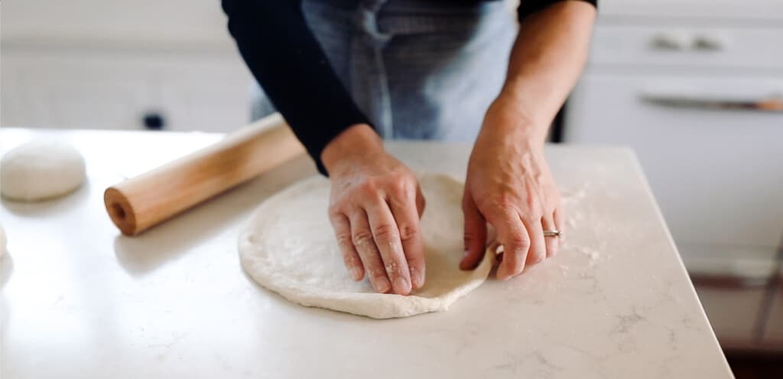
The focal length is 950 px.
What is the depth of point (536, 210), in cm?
93.0
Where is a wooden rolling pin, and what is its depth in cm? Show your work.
Pixel: (200, 175)
Edge pixels: (109, 216), (293, 132)
Apparent span = √((293 - 109)² + (216 - 132)²) = 202 px
Physical span ≈ 22.0 cm
Depth = focal length × physical span / apparent span = 950 × 22.0 / 202 = 103.5 cm
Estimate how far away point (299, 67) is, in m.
1.049
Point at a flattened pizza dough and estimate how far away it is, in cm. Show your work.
Pixel: (319, 261)
Edge pixels: (238, 245), (492, 259)
Apparent span = √((492 - 238)² + (259 - 245)²) = 254 px
Physical span ≈ 25.7 cm
Depth = focal length × physical span / apparent span = 950 × 25.7 / 254 = 96.1 cm
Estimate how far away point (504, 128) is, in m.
0.990
